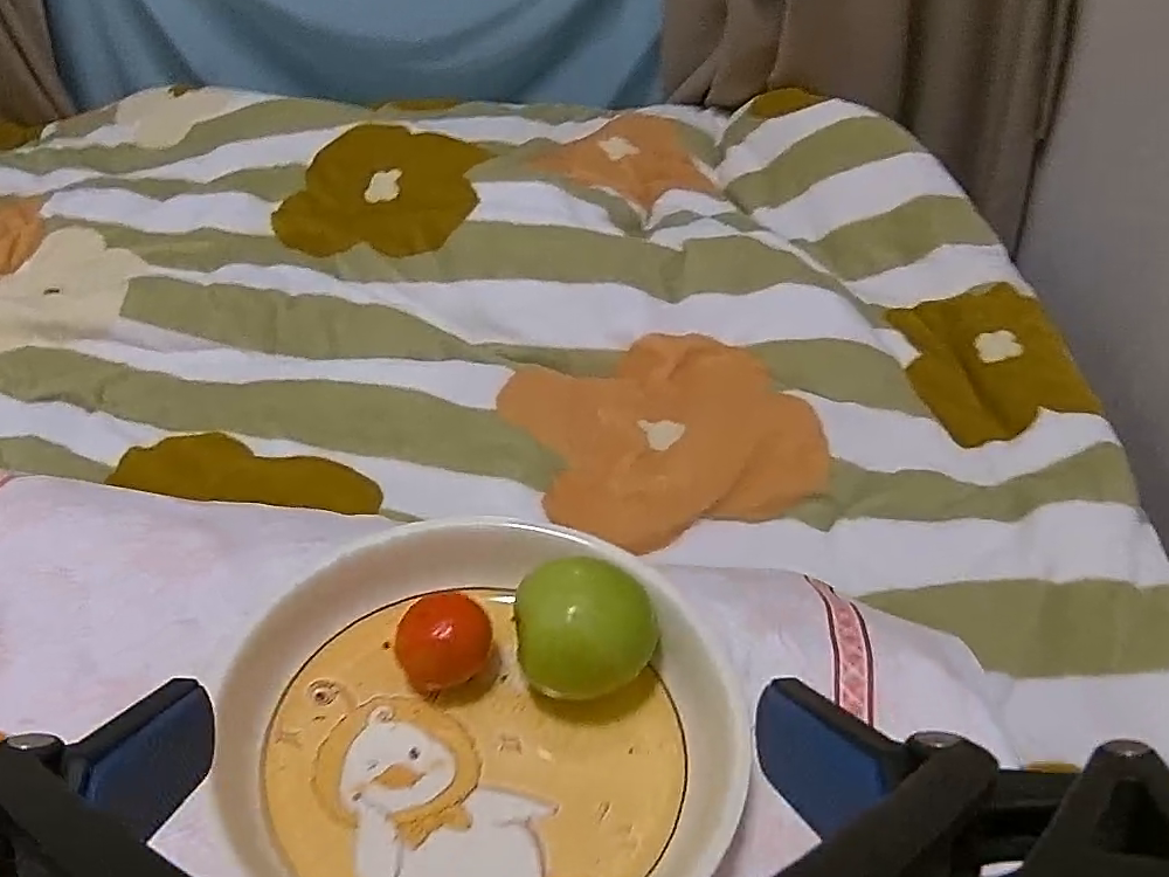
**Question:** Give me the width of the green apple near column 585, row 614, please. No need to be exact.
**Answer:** 5 cm

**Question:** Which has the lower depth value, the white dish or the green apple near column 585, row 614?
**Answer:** the green apple

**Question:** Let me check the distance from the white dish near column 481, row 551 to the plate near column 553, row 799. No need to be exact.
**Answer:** 11 cm

